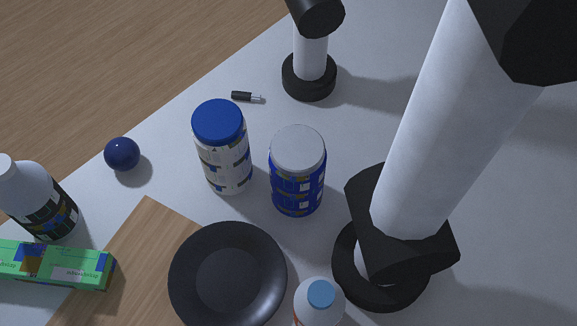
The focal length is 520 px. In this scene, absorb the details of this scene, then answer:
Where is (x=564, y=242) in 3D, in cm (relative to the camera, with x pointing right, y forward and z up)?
(37.7, 71.6, -10.9)

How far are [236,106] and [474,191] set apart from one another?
1.204 ft

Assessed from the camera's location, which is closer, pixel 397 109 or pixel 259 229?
pixel 259 229

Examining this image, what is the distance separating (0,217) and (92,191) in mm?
1010

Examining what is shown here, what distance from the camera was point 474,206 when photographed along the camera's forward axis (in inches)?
29.24

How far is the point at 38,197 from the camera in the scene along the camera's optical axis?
62.1 centimetres

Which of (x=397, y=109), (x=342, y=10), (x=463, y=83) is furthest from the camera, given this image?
(x=397, y=109)

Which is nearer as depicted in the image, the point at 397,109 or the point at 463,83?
the point at 463,83

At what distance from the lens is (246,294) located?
0.68 metres

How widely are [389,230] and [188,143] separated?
0.39m

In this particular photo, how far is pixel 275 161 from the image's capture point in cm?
62.0

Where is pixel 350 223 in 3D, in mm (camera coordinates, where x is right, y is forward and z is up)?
(83, 695, -81)

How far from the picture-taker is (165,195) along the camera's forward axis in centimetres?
75.4

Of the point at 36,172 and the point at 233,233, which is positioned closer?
the point at 36,172

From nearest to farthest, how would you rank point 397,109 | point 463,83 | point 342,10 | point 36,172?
point 463,83 < point 36,172 < point 342,10 < point 397,109

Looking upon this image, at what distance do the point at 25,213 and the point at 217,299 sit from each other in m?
0.26

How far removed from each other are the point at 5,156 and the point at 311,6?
1.313 feet

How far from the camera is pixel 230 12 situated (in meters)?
1.96

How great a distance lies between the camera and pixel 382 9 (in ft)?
3.03

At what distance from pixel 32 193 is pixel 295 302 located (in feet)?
1.09

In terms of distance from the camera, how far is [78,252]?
2.208 feet

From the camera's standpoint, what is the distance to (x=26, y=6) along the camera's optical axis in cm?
198.3

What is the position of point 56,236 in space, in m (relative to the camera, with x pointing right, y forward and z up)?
(-0.310, 0.699, -0.099)
